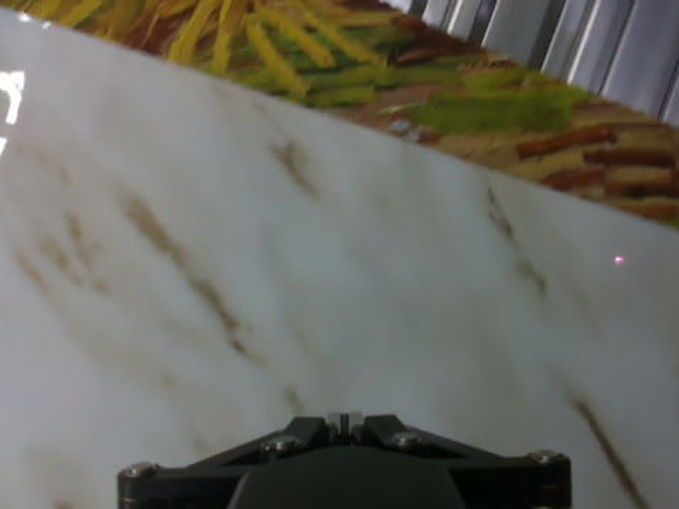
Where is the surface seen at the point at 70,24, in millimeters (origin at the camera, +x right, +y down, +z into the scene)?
(-167, -143, 402)

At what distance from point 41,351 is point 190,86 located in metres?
0.19

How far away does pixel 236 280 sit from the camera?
39.8 centimetres

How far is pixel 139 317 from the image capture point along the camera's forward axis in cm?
40.1

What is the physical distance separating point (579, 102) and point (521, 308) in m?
0.13

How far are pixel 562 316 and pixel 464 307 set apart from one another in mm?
60

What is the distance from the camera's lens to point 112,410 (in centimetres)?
40.2

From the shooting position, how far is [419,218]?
0.39m

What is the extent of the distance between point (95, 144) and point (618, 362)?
349 mm

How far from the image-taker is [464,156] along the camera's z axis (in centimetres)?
39.1

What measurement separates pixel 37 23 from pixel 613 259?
0.38m

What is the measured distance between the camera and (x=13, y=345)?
40.4 cm

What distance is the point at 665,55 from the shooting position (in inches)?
15.23

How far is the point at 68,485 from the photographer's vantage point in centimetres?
40.3

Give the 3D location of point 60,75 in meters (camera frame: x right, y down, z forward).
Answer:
(-0.173, -0.111, 0.402)

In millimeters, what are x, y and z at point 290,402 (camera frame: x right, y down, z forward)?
(-30, 91, 397)

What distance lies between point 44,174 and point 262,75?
14.8 centimetres

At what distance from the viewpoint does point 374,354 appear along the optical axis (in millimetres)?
394
